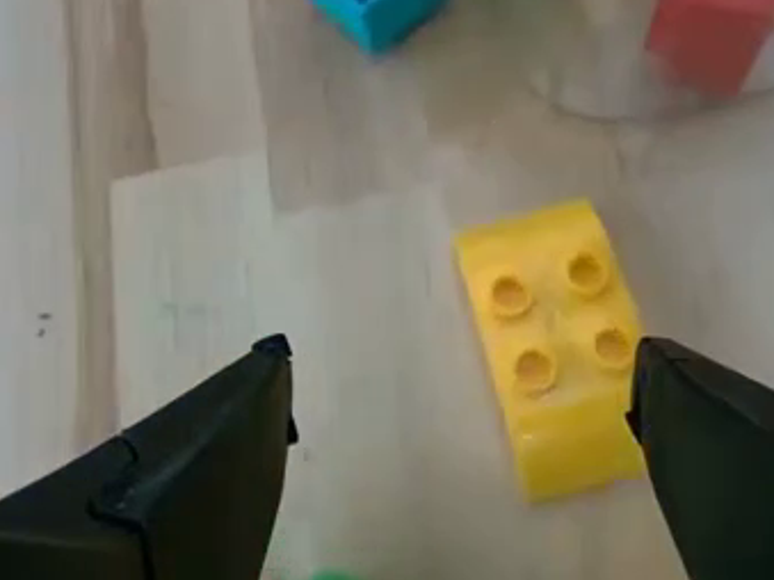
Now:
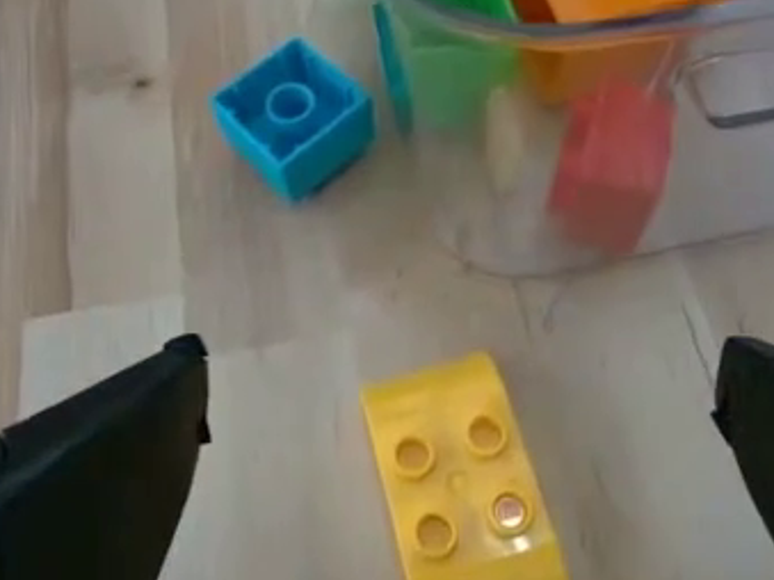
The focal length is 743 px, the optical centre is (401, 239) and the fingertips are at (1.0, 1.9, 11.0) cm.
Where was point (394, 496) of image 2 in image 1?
[491, 334]
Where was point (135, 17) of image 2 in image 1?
out of view
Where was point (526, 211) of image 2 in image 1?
[623, 50]
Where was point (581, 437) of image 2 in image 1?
[682, 281]
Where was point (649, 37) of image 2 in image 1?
out of view
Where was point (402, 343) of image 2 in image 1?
[492, 192]
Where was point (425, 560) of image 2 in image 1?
[525, 395]
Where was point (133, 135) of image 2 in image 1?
out of view
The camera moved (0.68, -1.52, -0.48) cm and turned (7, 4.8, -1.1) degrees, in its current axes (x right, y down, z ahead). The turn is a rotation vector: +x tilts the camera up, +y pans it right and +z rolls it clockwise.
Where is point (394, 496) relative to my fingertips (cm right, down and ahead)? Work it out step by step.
Match in image 1: (491, 334)
Lens distortion: small
Without the rotation = (491, 334) rotated by (-7, -4.8, 1.1) degrees = (427, 428)
Shift in y = 428 - 496 = -68 px
Pixels from centre = 428 - 239 = 189 px
Depth = (focal length * move down - pixels from centre * move ahead) / shift = (743 * (-1.52) - 189 * (-0.48)) / (-68) = (-1129.36 - (-90.72)) / (-68) = -1038.64 / (-68) = 15.3 cm
Right of the camera = (x - centre x) * depth / focal length = (394 - 401) * 15.3 / 743 = -0.1 cm
Down from the camera = (y - centre y) * depth / focal length = (496 - 239) * 15.3 / 743 = 5.3 cm
From the fingertips = (right, down, depth) - fingertips = (-0.1, 5.3, 15.3) - (1.0, 1.9, 11.0) = (-1.1, 3.4, 4.3) cm
Would the fingertips close on that exact spot? no
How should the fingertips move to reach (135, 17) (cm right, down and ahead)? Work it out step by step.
Match in image 1: out of view, so can't triangulate
Depth by eye: about 24.5 cm
Right of the camera = (x - centre x) * depth / focal length = (135 - 401) * 24.5 / 743 = -8.8 cm
Down from the camera = (y - centre y) * depth / focal length = (17 - 239) * 24.5 / 743 = -7.3 cm
From the fingertips = (right, down, depth) - fingertips = (-8.8, -7.3, 24.5) - (1.0, 1.9, 11.0) = (-9.8, -9.2, 13.5) cm
Would the fingertips close on that exact spot? no
